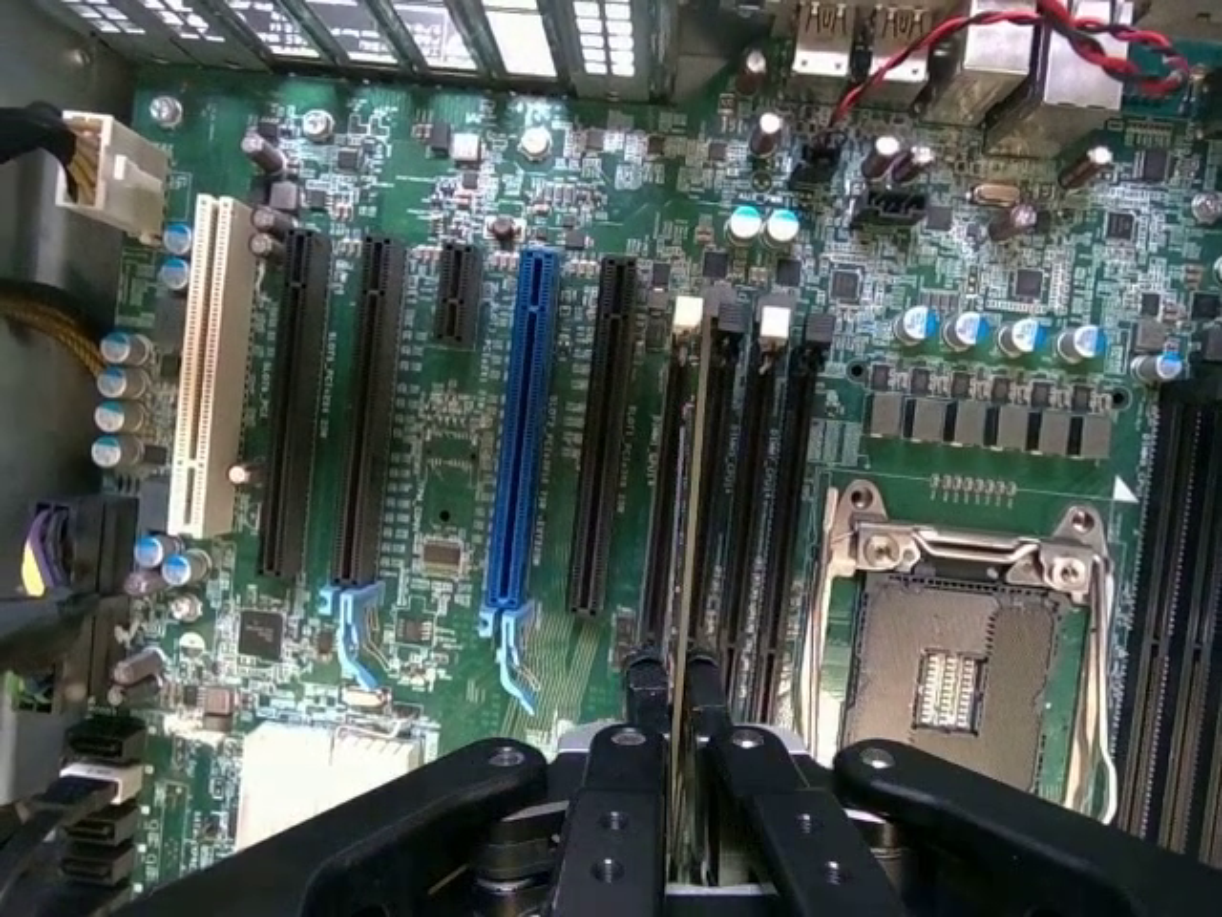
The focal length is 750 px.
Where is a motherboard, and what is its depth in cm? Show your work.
Location: (531, 390)
Edge pixels: (111, 477), (1148, 487)
Span in the image = sqrt((1148 - 111)^2 + (487 - 477)^2) = 1037 px
Real span ≈ 27.2 cm
Distance from the camera = focal length * real span / span in the image = 750 * 27.2 / 1037 = 19.7 cm
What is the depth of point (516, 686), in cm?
18.3
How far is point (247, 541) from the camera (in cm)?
20.2
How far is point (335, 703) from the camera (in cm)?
20.2
